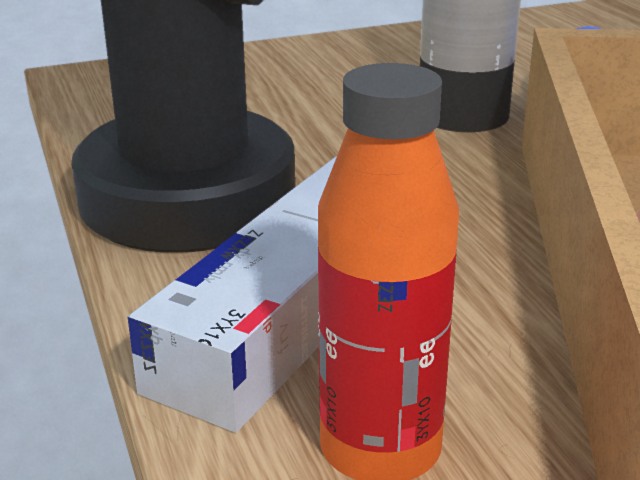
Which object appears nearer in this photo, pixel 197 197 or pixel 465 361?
pixel 465 361

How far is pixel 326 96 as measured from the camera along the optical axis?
0.670 metres

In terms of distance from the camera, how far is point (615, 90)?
55.8 centimetres

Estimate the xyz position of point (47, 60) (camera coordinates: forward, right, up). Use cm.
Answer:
(319.7, -89.5, 59.0)

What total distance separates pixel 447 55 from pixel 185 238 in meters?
0.216

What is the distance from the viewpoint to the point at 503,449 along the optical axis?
0.363 m

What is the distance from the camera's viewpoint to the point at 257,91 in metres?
0.679

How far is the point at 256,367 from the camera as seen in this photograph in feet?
1.220

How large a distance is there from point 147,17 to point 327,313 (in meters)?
0.197

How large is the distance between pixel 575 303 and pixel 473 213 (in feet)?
0.420

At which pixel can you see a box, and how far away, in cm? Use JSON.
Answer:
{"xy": [236, 316], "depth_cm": 37.0}

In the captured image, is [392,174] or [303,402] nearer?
[392,174]

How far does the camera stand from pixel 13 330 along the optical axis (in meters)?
1.870

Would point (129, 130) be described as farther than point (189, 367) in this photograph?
Yes

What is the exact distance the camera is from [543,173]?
50.4 cm

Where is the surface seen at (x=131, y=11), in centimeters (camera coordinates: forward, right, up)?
(45.2, -8.8, 10.6)

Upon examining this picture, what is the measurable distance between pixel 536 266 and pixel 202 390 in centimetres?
18.9

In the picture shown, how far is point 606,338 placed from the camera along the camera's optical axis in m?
0.343
